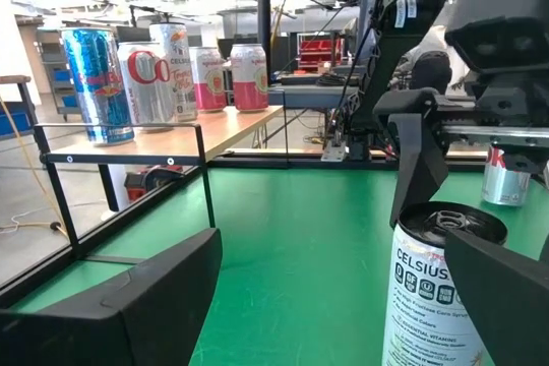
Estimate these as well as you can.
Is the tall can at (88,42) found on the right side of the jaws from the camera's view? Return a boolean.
false
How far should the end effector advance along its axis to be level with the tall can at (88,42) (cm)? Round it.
30 cm
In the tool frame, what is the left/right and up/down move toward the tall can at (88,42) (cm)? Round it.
left 25 cm, up 8 cm
